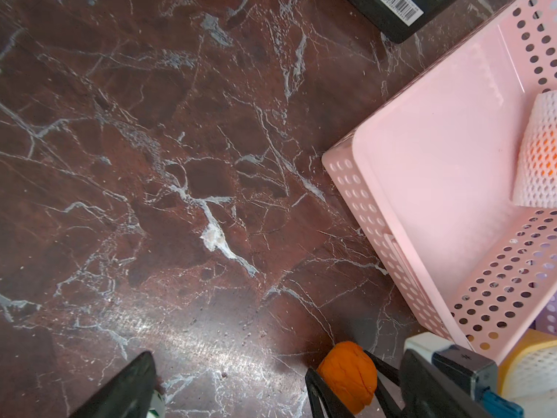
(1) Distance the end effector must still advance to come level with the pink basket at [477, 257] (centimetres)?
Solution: 21.2
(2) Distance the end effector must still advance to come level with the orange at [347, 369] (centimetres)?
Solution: 8.7
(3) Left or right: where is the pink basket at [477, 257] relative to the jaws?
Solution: right
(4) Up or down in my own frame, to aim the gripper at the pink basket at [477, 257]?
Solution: down
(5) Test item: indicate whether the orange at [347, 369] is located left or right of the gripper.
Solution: right
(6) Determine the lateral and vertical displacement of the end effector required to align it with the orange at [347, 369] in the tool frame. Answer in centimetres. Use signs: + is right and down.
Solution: [6.7, 13.5]
